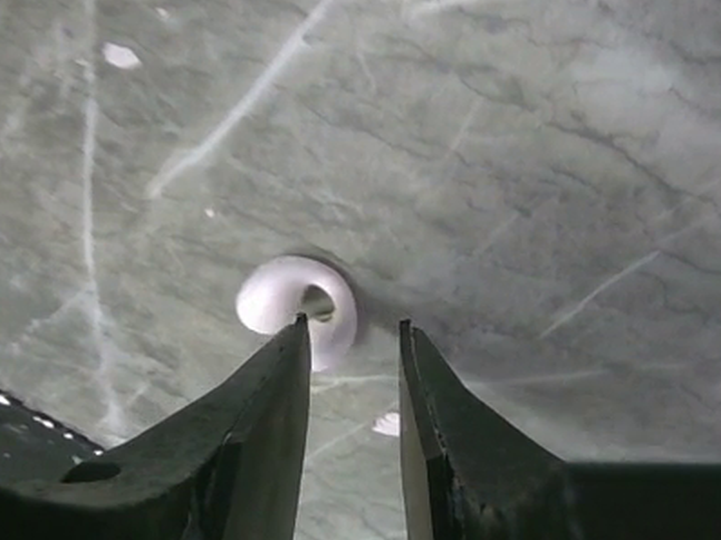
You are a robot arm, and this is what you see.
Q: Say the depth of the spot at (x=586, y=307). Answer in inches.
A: It's about 5.6 inches away.
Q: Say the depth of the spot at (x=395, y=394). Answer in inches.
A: It's about 6.8 inches away.
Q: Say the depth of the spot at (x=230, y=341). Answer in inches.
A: It's about 7.2 inches away.
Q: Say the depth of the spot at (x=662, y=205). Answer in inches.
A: It's about 5.0 inches away.
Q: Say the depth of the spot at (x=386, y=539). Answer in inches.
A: It's about 8.1 inches away.
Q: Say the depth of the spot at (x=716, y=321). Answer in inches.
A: It's about 5.3 inches away.
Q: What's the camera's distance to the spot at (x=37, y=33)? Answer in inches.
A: Estimated at 6.0 inches.
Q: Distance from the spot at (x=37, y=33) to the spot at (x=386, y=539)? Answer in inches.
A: Roughly 6.3 inches.
